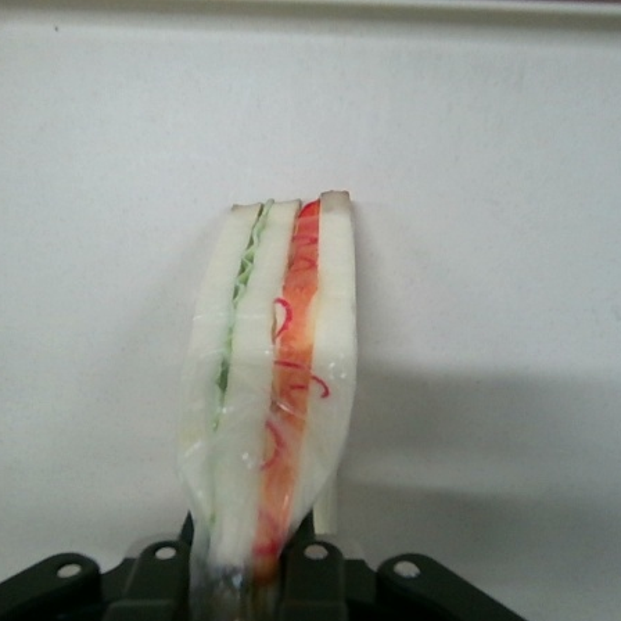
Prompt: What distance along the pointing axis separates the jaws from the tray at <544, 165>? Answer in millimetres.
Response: 60

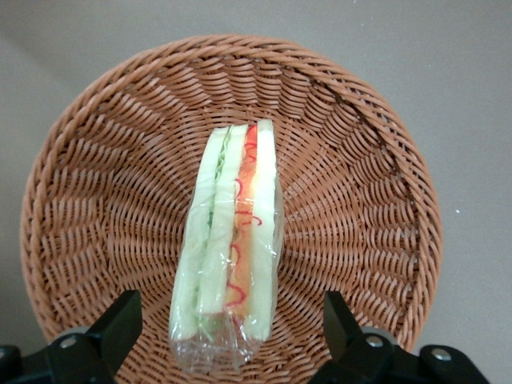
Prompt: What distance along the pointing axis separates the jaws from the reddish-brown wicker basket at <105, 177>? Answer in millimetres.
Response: 94

